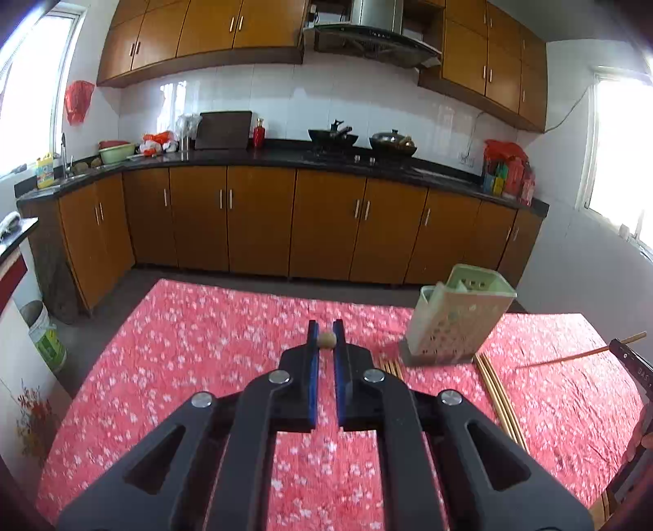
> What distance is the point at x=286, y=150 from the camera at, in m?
Approximately 1.52 metres.
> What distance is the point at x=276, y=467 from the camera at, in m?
Approximately 0.19 metres.
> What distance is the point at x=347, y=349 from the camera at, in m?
Approximately 0.09 metres.
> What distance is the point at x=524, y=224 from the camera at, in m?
Approximately 1.44 metres.
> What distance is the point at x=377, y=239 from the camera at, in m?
Approximately 1.46 metres.
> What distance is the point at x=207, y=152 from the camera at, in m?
Approximately 1.39 metres.
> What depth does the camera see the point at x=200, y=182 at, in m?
I'd estimate 1.21 metres.
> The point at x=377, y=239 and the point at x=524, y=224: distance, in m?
Roughly 1.21 metres in a straight line.
